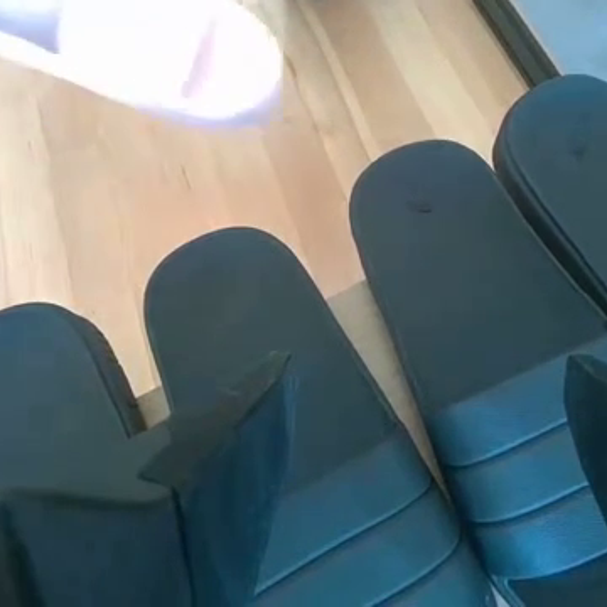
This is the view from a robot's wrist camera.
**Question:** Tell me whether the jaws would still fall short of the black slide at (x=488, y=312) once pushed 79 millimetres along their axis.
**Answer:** yep

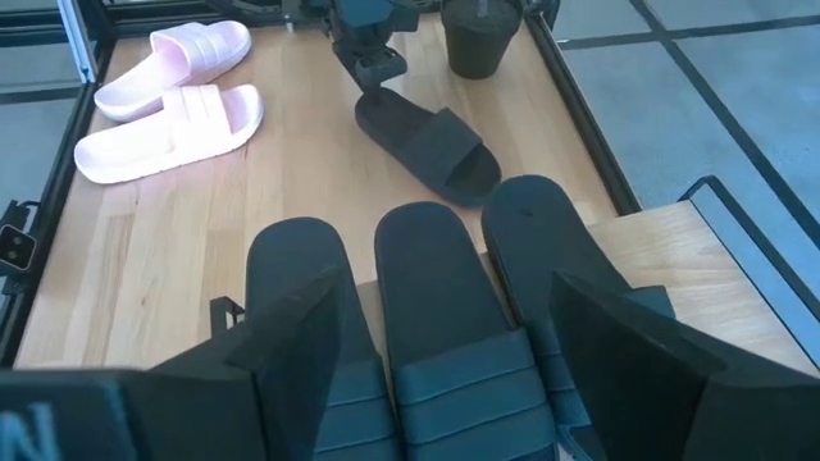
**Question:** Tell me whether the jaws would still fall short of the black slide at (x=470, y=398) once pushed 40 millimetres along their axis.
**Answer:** yep

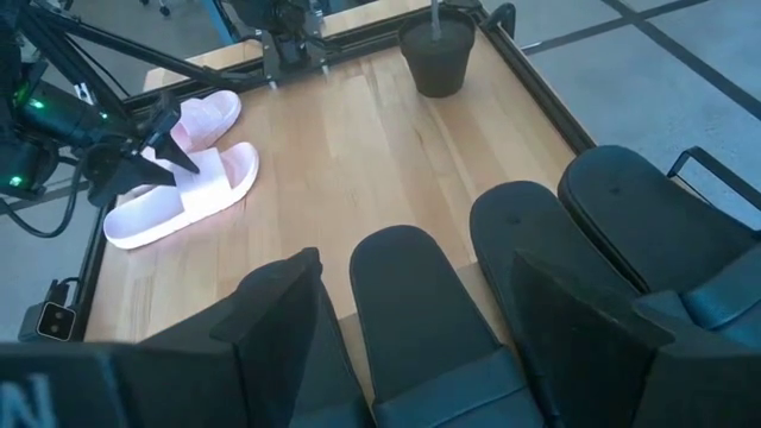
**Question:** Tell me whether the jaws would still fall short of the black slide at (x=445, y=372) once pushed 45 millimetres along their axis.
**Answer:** yep

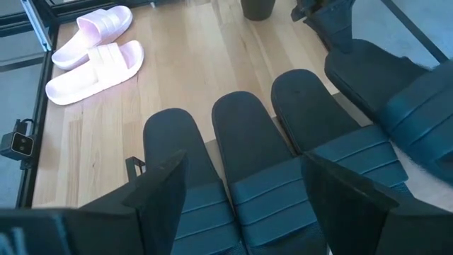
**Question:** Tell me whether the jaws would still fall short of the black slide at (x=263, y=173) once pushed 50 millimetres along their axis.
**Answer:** yep

